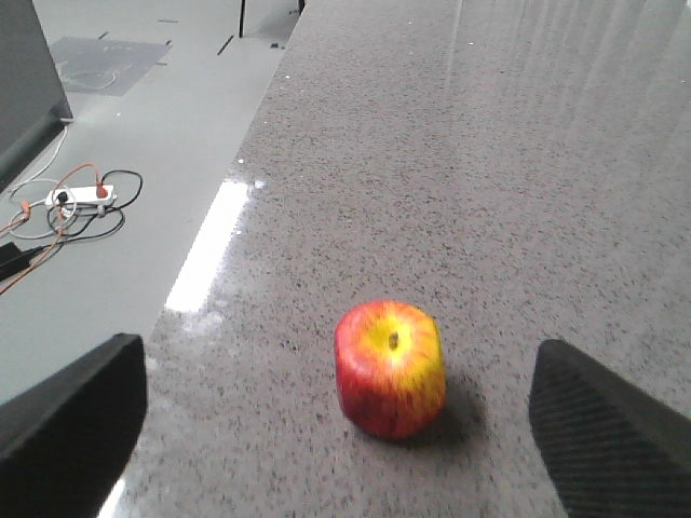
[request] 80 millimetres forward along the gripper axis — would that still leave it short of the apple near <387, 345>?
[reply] yes
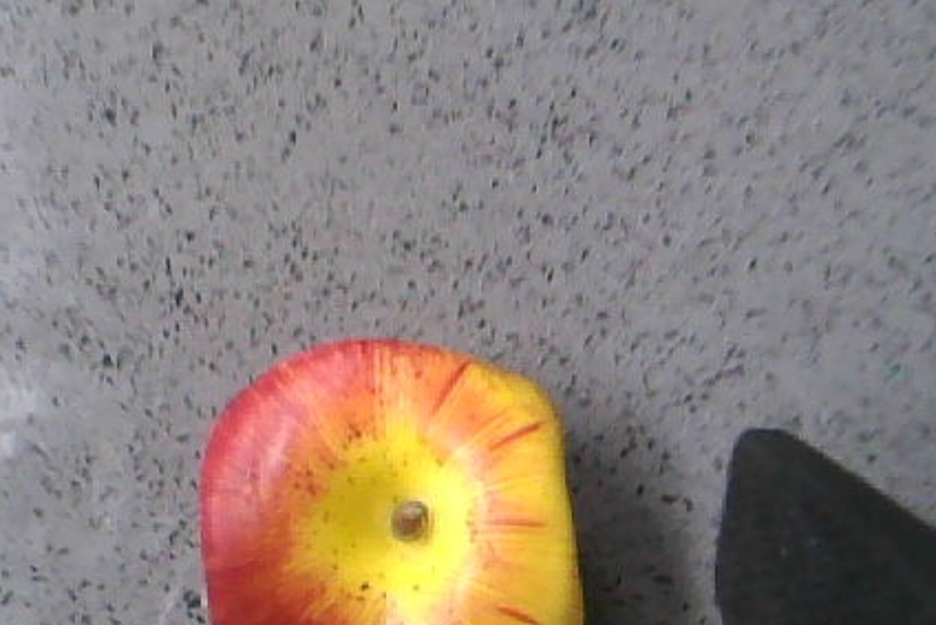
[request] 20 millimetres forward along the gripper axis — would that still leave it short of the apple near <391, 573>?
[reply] yes
